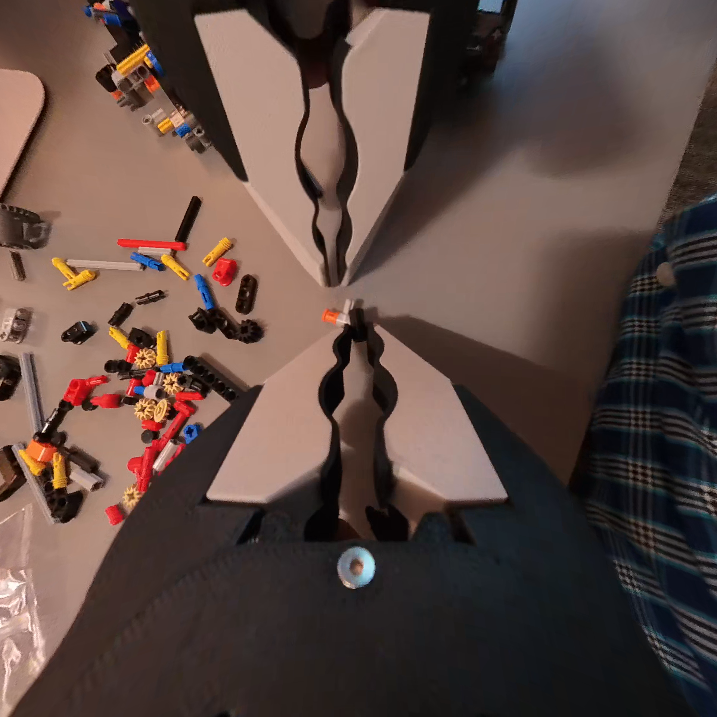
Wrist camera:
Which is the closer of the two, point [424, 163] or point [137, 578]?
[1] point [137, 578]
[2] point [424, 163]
[1]
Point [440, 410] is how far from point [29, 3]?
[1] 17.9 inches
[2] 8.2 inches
[1]
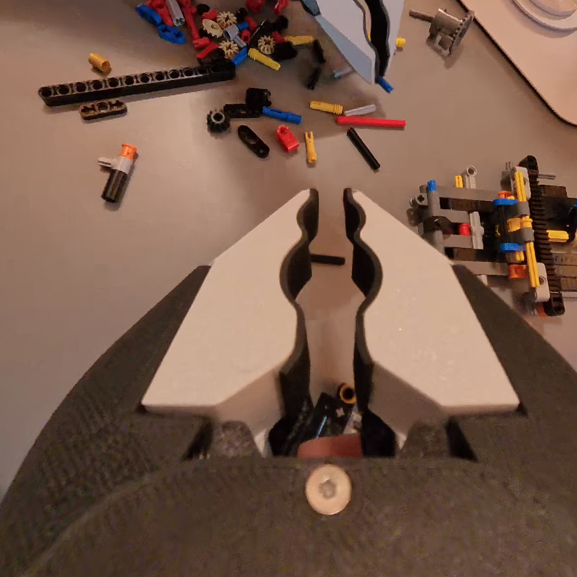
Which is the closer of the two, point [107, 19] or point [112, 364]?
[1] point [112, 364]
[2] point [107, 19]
[1]
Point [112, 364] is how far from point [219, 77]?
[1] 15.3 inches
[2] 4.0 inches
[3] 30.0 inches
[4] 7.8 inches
[4]
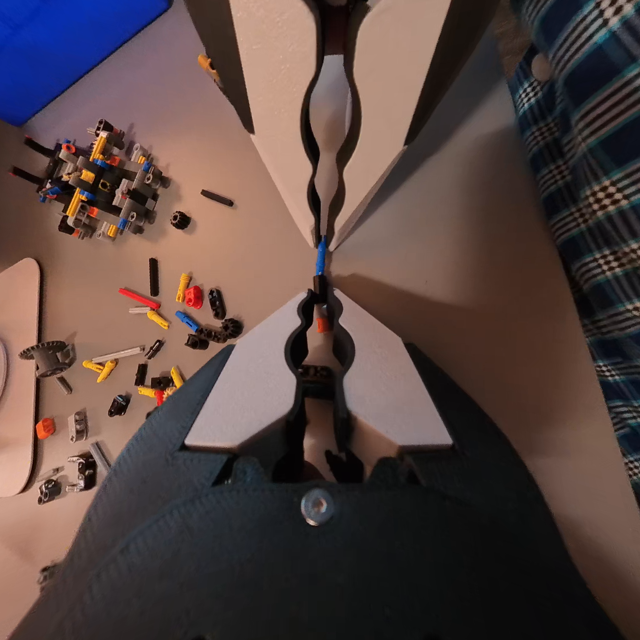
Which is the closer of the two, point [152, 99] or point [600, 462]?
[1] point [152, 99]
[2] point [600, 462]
[2]
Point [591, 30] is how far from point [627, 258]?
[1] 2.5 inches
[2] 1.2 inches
[1]
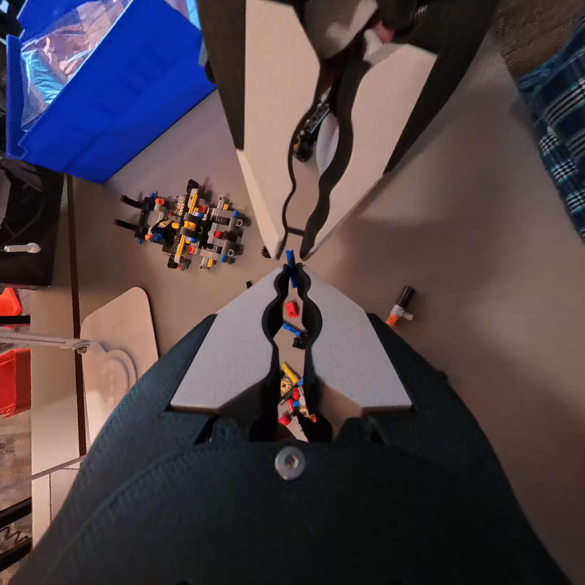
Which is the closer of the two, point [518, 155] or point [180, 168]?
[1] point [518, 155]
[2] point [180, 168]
[1]
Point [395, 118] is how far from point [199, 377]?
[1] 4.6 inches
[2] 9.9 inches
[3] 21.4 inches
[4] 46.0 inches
[1]
